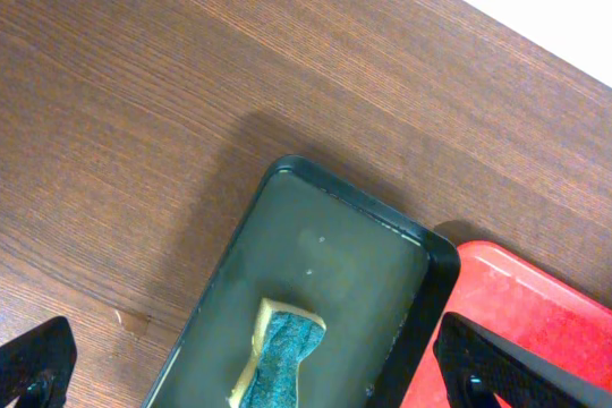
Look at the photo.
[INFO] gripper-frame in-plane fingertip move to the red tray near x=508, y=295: right by 0.247 metres / down by 0.167 metres
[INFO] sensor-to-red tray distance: 0.360 metres
